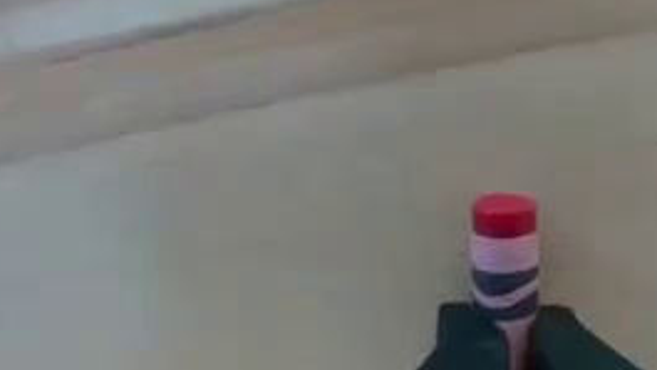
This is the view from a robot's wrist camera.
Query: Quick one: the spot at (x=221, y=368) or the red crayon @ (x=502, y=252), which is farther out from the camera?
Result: spot at (x=221, y=368)
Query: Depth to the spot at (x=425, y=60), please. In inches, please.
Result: 4.0
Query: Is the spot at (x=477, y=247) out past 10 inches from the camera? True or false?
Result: False
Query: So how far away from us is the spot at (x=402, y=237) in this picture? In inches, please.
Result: 4.3
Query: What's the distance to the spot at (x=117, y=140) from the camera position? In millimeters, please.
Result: 113
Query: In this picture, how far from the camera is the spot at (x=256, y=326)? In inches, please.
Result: 4.6
